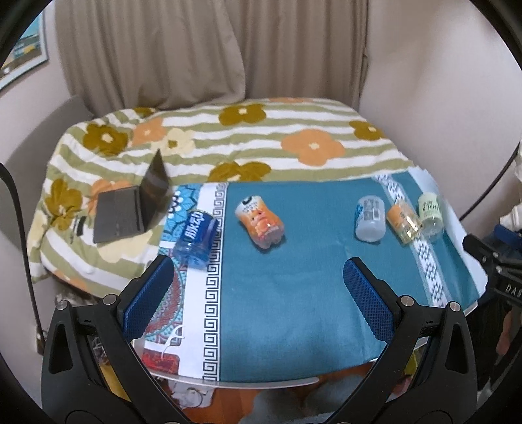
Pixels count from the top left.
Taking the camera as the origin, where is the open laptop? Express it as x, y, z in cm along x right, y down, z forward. (-49.8, 3.7, 66.2)
